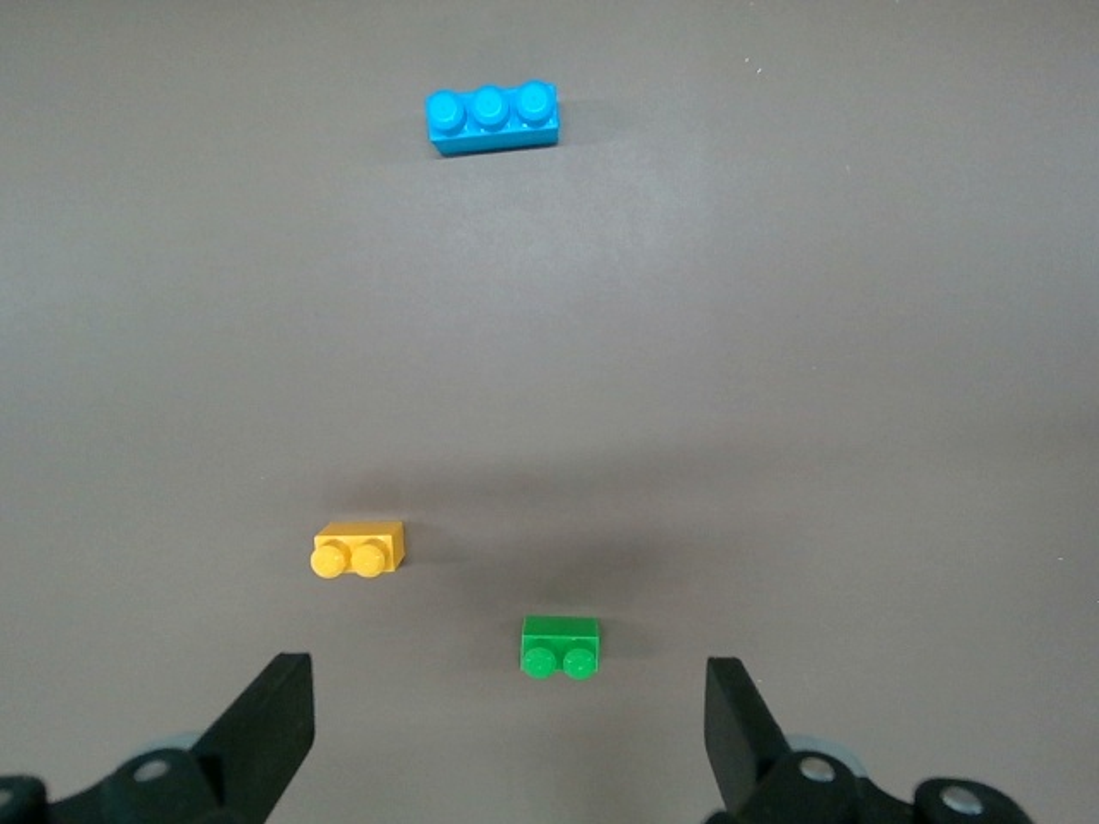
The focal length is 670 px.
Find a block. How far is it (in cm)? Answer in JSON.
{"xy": [493, 119], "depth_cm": 46.9}
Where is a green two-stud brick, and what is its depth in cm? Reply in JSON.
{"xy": [562, 644], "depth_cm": 53.4}
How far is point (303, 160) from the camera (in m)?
0.519
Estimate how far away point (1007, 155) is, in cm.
51.9
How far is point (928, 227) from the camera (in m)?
0.527
